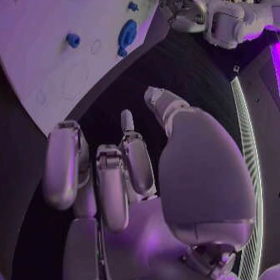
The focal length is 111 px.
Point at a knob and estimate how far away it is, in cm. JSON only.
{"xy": [127, 35], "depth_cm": 22.2}
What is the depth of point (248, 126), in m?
1.893
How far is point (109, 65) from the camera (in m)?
0.260
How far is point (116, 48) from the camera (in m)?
0.236
